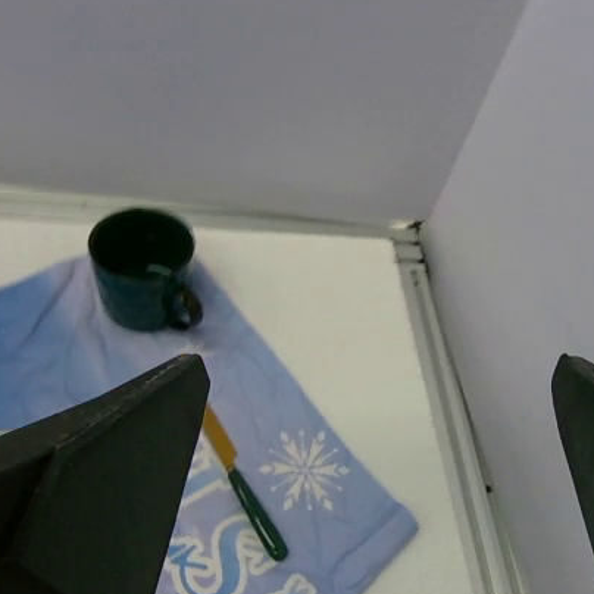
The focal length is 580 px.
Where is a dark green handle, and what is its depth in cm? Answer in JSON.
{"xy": [265, 528], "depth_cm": 45.2}
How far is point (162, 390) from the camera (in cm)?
12.1
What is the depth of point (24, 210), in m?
0.600
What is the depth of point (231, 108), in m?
0.576
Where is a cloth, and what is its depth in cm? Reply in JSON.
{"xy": [30, 349], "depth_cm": 49.8}
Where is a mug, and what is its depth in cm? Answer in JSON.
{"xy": [140, 249], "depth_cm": 54.2}
